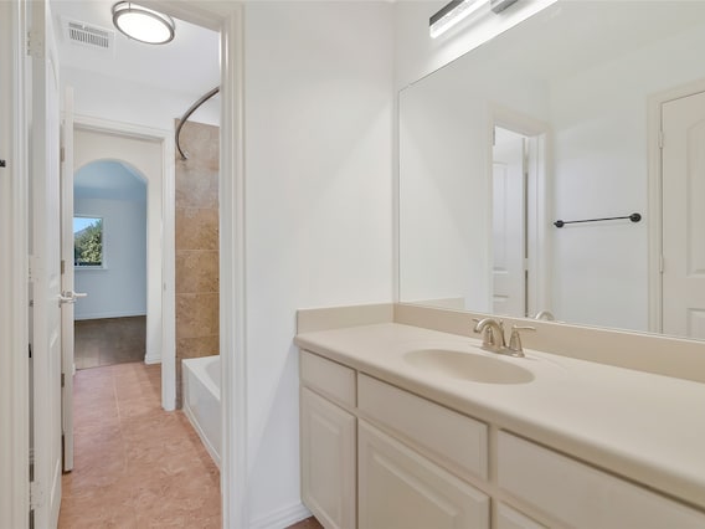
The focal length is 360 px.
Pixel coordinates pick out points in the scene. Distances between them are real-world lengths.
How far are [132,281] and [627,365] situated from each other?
331 inches

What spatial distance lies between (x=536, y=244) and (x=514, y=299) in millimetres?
243

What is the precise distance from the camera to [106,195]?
6.99 meters

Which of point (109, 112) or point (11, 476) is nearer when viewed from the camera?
point (11, 476)

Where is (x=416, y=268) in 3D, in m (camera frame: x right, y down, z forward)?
(0.33, 0.02, 1.87)

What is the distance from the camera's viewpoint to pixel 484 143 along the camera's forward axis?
66.4 inches

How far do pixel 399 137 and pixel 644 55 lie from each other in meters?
1.00

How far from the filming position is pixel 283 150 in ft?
5.08

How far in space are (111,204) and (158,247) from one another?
4.32 meters

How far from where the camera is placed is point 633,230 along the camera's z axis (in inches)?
46.2

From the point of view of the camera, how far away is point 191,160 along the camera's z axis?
285 centimetres

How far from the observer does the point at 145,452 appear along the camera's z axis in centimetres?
212

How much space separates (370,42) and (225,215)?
3.85ft

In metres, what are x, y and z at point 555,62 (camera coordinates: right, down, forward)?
(0.75, -0.75, 1.37)

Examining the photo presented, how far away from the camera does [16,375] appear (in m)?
0.99

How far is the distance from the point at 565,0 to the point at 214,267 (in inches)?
107

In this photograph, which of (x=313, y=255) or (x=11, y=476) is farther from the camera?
(x=313, y=255)

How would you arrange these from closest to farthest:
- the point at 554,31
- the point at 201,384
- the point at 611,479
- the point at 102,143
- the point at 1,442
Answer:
1. the point at 611,479
2. the point at 1,442
3. the point at 554,31
4. the point at 201,384
5. the point at 102,143

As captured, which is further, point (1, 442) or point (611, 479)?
point (1, 442)

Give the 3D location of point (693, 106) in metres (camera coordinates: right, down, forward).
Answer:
(0.95, -0.44, 1.05)

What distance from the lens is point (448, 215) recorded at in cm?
184

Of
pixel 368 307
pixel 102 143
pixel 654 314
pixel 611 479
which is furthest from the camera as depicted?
pixel 102 143

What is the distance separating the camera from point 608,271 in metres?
1.24
